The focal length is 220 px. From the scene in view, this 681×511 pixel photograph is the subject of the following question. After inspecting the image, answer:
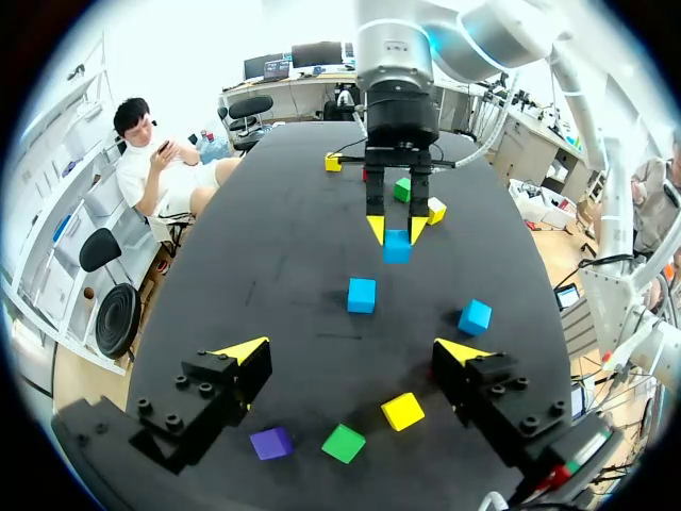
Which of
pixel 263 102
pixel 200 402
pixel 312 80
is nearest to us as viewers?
pixel 200 402

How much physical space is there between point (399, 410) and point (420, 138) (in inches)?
10.16

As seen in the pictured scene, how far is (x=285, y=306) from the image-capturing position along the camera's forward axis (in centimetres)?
27.2

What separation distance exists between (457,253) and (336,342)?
0.223m

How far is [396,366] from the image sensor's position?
22.9 cm

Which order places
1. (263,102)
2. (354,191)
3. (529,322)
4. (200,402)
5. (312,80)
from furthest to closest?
(312,80) > (263,102) > (354,191) > (529,322) > (200,402)

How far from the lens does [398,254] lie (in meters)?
0.265

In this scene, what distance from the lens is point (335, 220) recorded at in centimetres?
36.1

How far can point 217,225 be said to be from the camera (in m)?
0.358

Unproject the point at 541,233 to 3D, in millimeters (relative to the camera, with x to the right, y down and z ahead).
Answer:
(1671, -236, 1428)

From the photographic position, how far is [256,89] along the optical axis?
85.07 inches

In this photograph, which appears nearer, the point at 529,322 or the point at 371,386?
the point at 371,386

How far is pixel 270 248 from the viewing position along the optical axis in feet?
1.071

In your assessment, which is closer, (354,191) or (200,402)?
(200,402)

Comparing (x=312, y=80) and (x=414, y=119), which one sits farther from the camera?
(x=312, y=80)

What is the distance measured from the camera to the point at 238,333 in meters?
0.246

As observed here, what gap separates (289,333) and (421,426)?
7.39 inches

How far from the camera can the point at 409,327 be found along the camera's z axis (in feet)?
0.842

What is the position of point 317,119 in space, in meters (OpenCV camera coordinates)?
(-0.442, -1.887, 2.557)

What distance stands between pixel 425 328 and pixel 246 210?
35.9cm

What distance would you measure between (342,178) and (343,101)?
0.714ft

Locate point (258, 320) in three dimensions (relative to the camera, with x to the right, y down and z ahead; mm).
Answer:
(-116, 76, 258)

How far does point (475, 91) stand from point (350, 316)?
269.1cm
